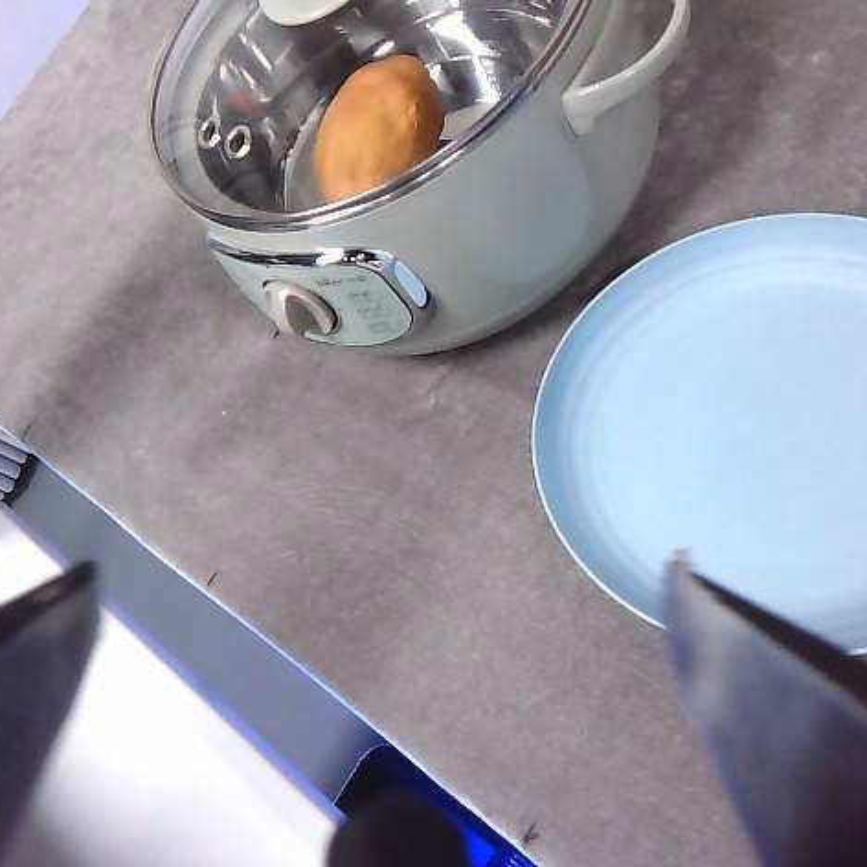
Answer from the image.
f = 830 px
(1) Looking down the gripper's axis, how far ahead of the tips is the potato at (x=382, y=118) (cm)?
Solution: 33
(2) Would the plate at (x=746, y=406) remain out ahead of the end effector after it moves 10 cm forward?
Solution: Yep.
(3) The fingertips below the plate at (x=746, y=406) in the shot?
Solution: Yep.
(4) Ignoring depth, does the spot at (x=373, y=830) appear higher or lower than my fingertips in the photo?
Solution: Lower.
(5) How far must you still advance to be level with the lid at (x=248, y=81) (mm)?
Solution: 398
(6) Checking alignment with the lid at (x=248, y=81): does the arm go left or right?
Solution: left
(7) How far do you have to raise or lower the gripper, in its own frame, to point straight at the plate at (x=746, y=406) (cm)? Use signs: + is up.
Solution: -6
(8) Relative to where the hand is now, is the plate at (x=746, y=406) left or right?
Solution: right
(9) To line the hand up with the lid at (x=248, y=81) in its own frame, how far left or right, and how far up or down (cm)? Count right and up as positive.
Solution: -8, 8
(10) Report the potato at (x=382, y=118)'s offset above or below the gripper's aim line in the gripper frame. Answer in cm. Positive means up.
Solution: 6
